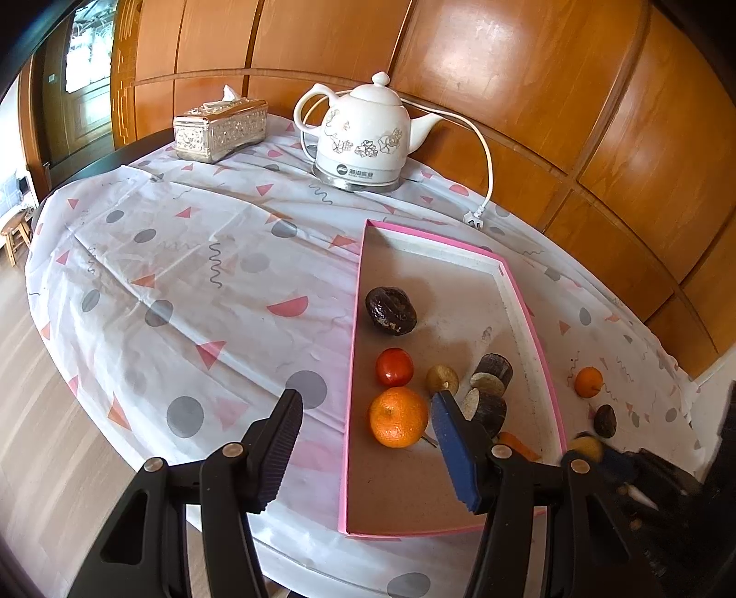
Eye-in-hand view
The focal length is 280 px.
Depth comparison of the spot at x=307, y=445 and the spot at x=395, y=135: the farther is the spot at x=395, y=135.
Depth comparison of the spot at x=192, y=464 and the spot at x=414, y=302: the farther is the spot at x=414, y=302.
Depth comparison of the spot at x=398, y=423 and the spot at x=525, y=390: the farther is the spot at x=525, y=390.
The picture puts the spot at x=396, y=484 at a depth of 16.7 centimeters.
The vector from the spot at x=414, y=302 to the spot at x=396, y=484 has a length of 17.1 centimeters.
